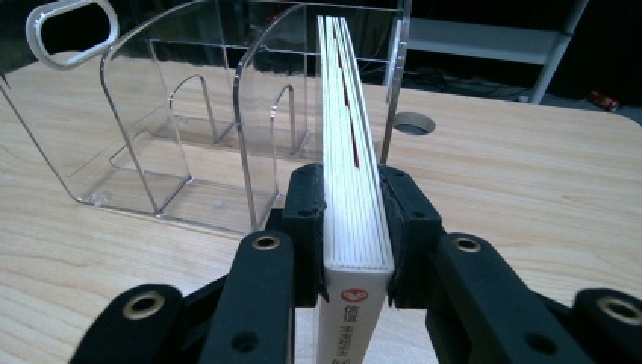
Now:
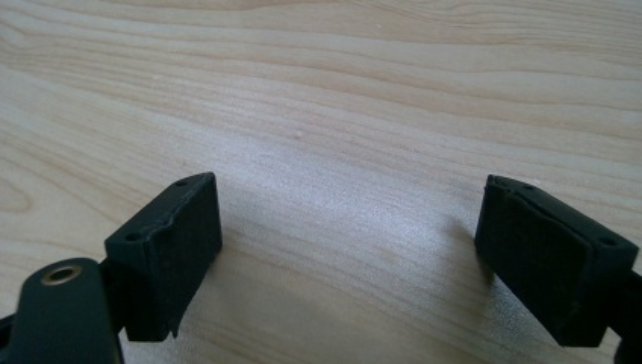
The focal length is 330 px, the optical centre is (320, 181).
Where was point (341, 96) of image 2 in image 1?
out of view
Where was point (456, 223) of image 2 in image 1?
out of view
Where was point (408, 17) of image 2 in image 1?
out of view
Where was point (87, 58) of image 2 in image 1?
out of view
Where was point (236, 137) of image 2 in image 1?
out of view
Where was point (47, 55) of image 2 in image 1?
out of view
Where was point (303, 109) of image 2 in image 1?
out of view
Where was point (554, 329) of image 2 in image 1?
on the gripper
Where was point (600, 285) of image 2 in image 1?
on the gripper
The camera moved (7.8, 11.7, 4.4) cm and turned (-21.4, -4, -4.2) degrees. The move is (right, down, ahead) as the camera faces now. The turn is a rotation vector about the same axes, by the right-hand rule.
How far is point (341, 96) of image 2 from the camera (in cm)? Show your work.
Match in image 1: out of view, so can't triangulate
Depth ≈ 12.8 cm
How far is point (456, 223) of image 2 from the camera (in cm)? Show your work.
Match in image 1: out of view, so can't triangulate
Depth ≈ 10.4 cm
